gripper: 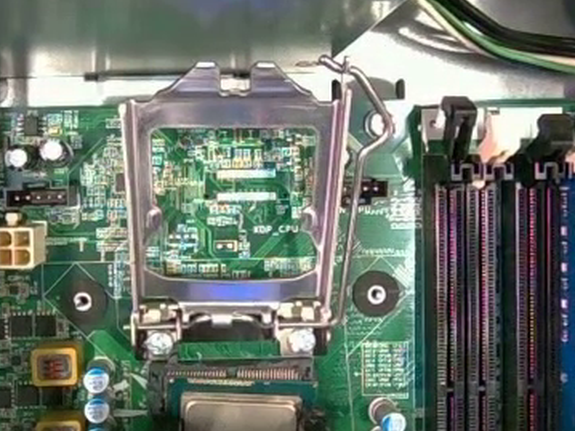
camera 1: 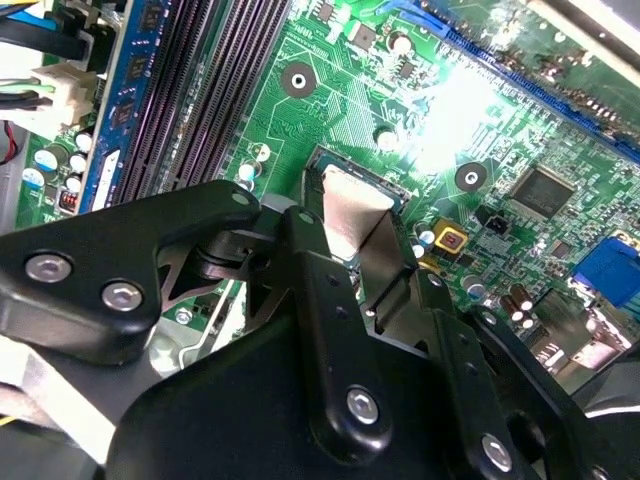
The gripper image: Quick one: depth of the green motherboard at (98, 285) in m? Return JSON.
{"answer_m": 0.157}
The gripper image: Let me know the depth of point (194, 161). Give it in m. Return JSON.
{"answer_m": 0.160}
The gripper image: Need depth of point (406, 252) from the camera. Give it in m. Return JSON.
{"answer_m": 0.170}
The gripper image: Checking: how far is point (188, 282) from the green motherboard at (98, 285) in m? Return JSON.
{"answer_m": 0.023}
